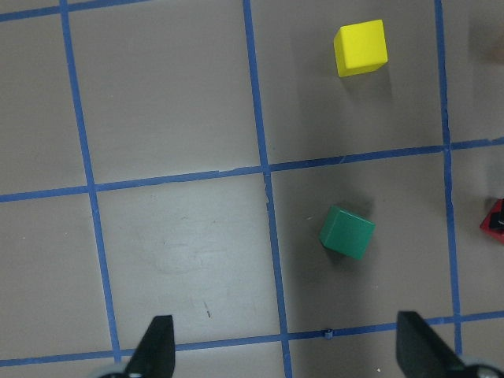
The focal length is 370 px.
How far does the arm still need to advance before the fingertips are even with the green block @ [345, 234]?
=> approximately 29.3 cm
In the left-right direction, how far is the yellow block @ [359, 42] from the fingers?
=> right 11.0 cm
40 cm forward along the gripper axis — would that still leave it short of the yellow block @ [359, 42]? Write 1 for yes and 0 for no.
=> 0
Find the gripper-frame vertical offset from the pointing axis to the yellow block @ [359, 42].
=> up 20.0 cm
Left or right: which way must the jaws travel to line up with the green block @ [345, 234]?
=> right
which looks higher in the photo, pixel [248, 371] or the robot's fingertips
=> the robot's fingertips
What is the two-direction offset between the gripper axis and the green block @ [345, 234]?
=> right 9.8 cm; down 3.0 cm
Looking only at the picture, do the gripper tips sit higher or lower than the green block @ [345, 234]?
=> lower
